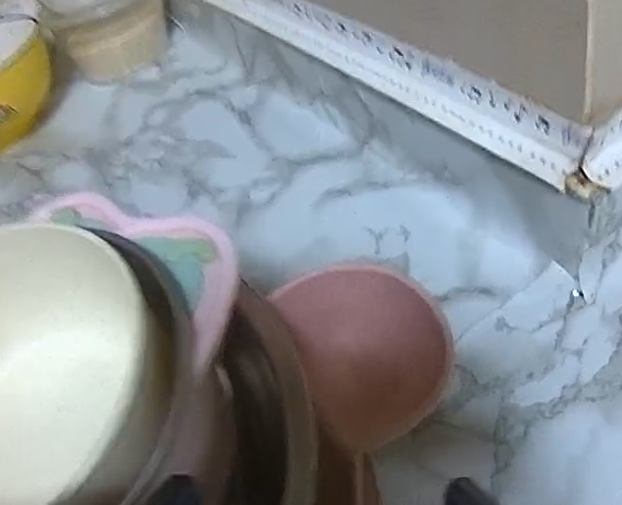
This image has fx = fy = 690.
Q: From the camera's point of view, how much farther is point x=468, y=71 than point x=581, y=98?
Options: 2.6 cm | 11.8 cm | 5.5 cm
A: 5.5 cm
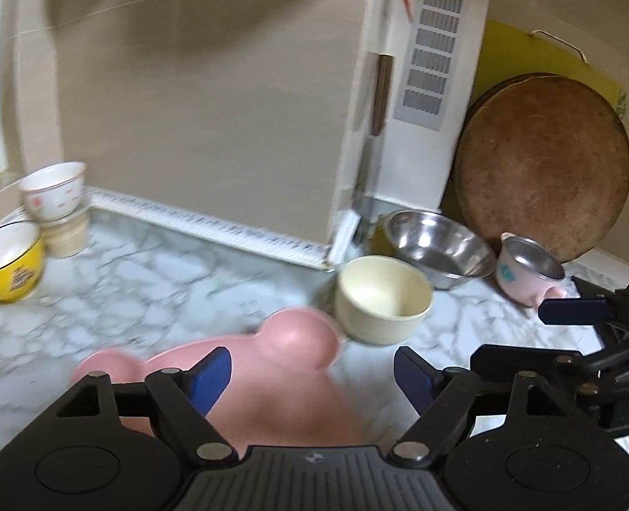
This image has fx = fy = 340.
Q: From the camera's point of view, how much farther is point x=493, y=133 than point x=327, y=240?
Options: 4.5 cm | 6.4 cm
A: 6.4 cm
